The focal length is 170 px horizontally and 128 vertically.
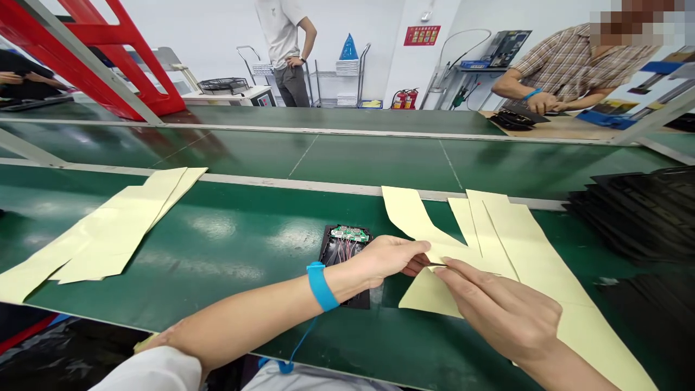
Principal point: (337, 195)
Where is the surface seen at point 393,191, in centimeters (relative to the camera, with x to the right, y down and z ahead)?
(14.7, -1.4, 45.7)

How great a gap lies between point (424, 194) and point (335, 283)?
0.392m

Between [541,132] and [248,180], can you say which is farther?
[541,132]

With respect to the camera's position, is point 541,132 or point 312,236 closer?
point 312,236

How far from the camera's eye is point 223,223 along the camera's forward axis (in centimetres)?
41.3

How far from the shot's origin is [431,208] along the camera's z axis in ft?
1.424

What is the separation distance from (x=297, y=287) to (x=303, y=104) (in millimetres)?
2279

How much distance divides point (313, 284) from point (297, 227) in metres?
0.221

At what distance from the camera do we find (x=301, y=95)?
183.2cm

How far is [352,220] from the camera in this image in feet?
1.362

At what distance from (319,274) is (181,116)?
4.715 ft

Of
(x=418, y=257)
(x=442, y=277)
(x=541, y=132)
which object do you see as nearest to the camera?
(x=442, y=277)

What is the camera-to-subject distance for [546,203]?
0.445 m

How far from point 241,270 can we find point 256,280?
41mm

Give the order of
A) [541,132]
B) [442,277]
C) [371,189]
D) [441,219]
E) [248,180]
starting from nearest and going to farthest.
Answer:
[442,277] < [441,219] < [371,189] < [248,180] < [541,132]

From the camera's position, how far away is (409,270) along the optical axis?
246 mm

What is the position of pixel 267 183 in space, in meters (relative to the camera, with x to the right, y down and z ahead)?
(-0.216, -0.049, 0.528)

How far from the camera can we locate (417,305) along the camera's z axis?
9.07 inches

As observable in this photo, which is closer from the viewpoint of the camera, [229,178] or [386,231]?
[386,231]

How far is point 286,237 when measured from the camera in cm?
38.2

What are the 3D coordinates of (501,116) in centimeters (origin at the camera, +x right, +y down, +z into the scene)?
(81.9, -52.6, 86.2)

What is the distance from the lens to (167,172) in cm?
57.0

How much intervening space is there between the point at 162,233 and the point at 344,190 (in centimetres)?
46.1
